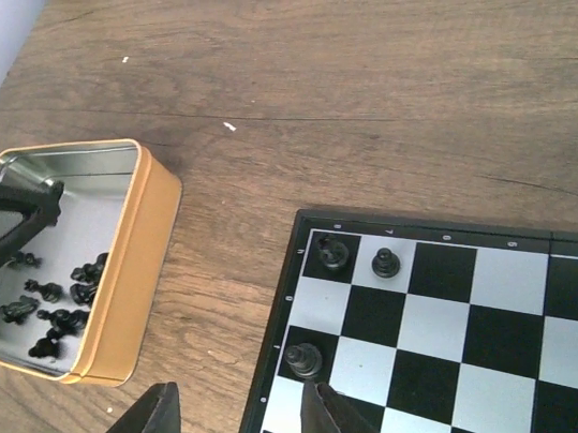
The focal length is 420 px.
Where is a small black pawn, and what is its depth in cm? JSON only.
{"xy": [386, 262], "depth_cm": 23.2}
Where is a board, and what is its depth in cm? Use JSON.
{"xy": [453, 353], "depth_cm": 21.5}
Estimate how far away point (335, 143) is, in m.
0.307
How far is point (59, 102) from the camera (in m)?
0.480
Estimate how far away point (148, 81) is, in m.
0.424
